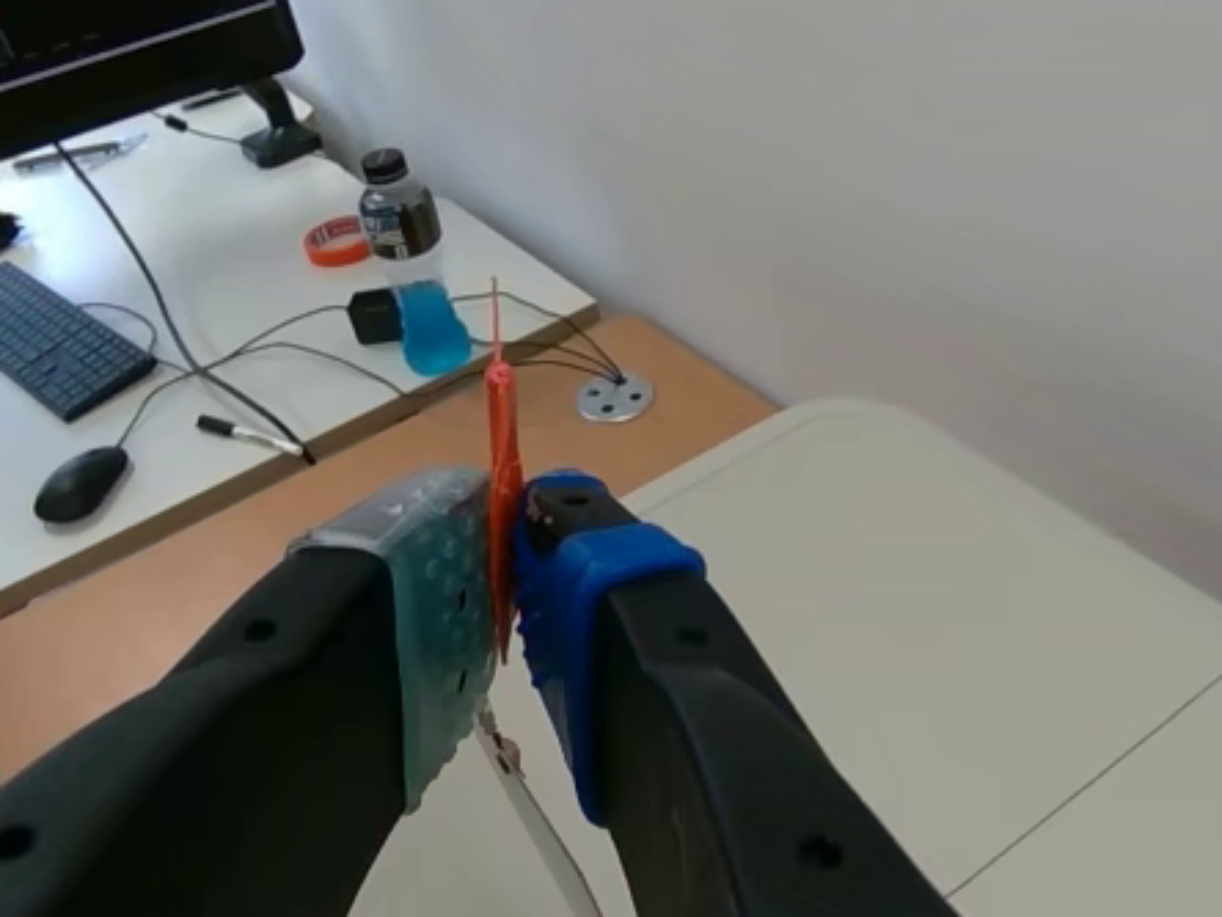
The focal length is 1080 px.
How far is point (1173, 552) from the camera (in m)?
0.671
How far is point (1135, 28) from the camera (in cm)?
53.4
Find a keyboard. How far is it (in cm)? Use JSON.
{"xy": [31, 334], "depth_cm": 124.4}
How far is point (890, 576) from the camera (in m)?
0.525
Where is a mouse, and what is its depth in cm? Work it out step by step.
Pixel: (81, 486)
Edge pixels: (45, 520), (119, 446)
Apparent span = √((119 - 45)² + (520 - 446)²) = 105 px
True span ≈ 9.7 cm
Depth = focal length · true span / apparent span = 1080 · 9.7 / 105 = 99.8 cm
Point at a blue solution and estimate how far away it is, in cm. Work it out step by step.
Pixel: (436, 340)
Edge pixels: (421, 281), (443, 372)
Apparent span = √((443 - 421)² + (372 - 281)²) = 94 px
True span ≈ 9.4 cm
Depth = focal length · true span / apparent span = 1080 · 9.4 / 94 = 108.0 cm
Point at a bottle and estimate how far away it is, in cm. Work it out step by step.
Pixel: (397, 210)
Edge pixels: (378, 150), (448, 370)
Apparent span = √((448 - 378)² + (370 - 150)²) = 231 px
True span ≈ 22.8 cm
Depth = focal length · true span / apparent span = 1080 · 22.8 / 231 = 106.6 cm
